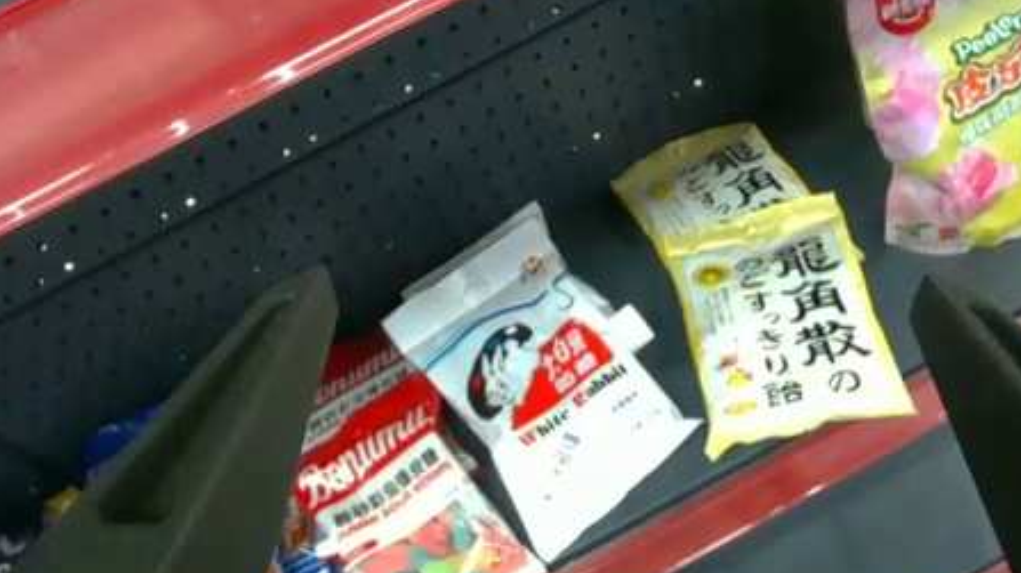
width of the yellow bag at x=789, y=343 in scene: 12.3cm
